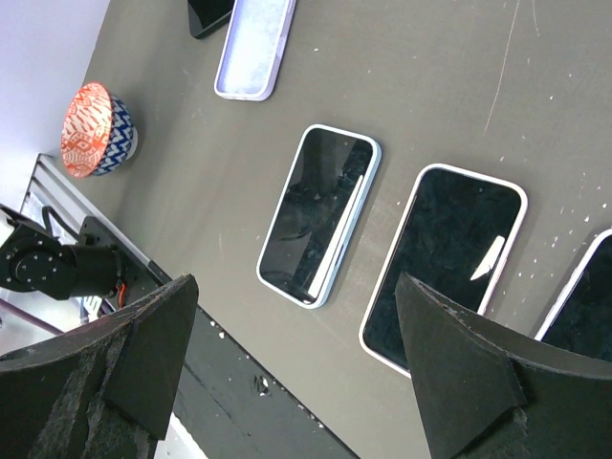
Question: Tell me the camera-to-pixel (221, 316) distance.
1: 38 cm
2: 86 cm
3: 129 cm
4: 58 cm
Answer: 1

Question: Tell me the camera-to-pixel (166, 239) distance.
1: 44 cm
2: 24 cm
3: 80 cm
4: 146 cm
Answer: 1

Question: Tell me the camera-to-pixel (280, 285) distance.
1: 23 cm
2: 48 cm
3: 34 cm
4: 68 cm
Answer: 3

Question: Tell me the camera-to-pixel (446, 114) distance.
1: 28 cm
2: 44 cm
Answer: 1

